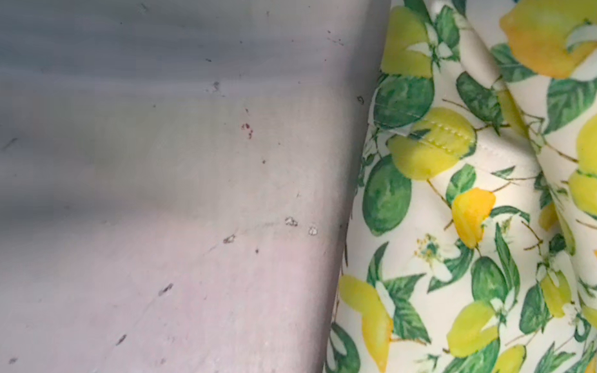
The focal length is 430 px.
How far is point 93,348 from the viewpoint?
14.7 centimetres

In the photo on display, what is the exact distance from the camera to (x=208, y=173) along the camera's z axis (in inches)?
5.76

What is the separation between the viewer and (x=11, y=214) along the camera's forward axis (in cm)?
13.2

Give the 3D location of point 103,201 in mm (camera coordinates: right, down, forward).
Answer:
(-53, 3, 138)

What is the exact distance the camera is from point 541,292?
0.158 m

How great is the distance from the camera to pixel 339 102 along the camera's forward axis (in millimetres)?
157

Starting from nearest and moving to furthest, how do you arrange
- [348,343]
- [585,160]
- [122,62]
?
[585,160] → [122,62] → [348,343]

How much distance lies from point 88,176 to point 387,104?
9.0 centimetres

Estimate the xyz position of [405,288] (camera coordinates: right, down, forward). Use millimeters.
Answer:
(36, 32, 144)

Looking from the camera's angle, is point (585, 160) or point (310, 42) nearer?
point (585, 160)

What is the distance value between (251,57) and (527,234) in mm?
113

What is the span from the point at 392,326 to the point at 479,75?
8.3cm

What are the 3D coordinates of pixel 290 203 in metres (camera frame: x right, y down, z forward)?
(-0.002, 0.005, 0.158)

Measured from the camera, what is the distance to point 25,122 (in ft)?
0.420

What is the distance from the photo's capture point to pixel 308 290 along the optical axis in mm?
168

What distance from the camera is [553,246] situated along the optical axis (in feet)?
0.498

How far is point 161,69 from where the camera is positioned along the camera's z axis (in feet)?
0.443

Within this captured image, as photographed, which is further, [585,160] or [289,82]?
[289,82]

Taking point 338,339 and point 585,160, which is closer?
point 585,160

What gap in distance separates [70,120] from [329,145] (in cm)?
7.7

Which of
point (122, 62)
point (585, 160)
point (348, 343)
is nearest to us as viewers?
point (585, 160)

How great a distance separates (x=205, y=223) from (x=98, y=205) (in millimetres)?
29

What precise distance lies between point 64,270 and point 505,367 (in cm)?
15.3
